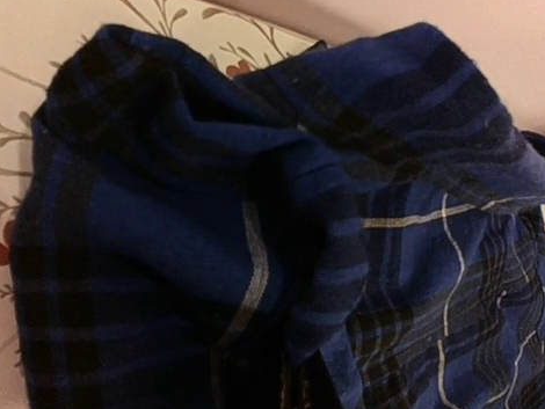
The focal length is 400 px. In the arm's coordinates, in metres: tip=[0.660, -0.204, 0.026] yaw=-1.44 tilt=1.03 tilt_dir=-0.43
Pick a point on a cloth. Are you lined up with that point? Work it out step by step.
Cloth: pixel (297, 249)
Spot straight below the gripper: (246, 349)
Gap right in the image ≈ -0.004 m
Gap up in the image ≈ 0.028 m
Image right, in the arm's axes = (cos(yaw), sin(yaw)) = (cos(-1.44), sin(-1.44)) = (0.130, -0.991)
Image up, in the arm's axes = (-sin(yaw), cos(yaw)) = (0.991, 0.130)
Move = gap right × image right + gap up × image up = -0.004 × (0.130, -0.991) + 0.028 × (0.991, 0.130) = (0.027, 0.008) m
Goal = tip + move = (0.660, -0.204) + (0.027, 0.008) = (0.687, -0.196) m
Distance to move = √(0.027² + 0.008²) = 0.028 m
Lined up (within 0.02 m)? 0.028 ≥ 0.02, so no
